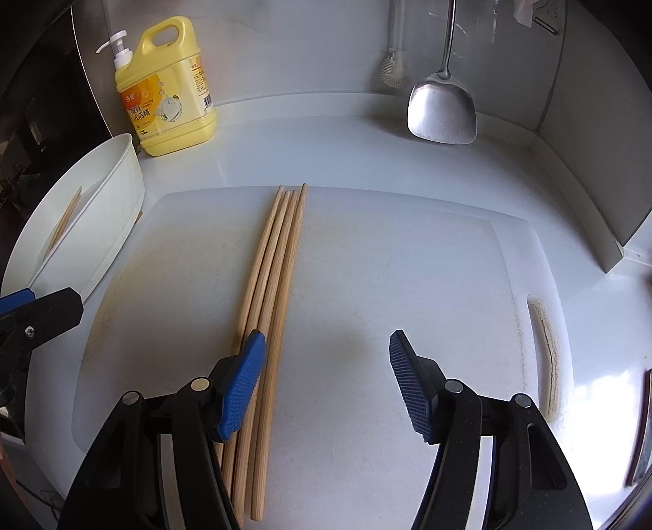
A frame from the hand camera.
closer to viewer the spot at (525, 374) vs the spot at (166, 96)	the spot at (525, 374)
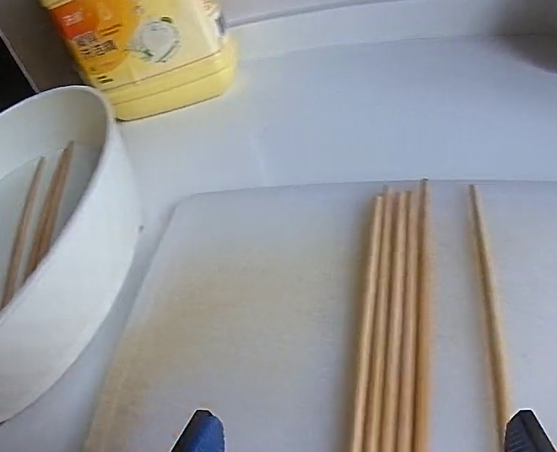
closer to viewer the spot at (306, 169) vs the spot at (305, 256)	the spot at (305, 256)
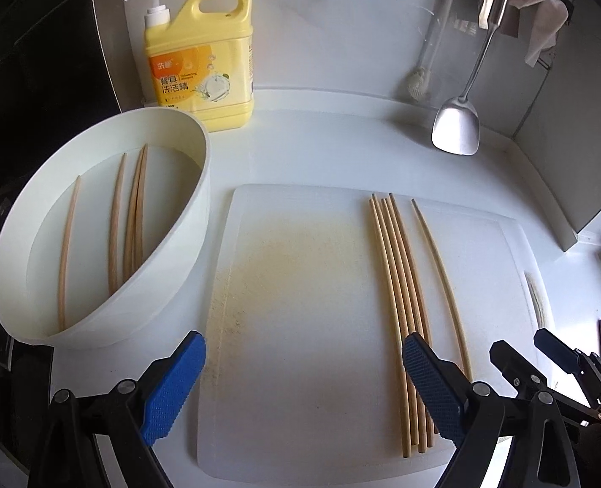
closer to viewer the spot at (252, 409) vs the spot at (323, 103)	the spot at (252, 409)
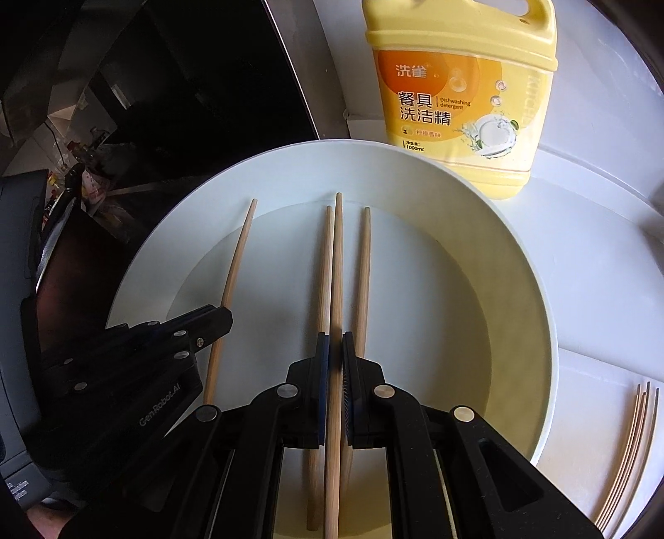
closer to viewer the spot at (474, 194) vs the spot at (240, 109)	the spot at (474, 194)
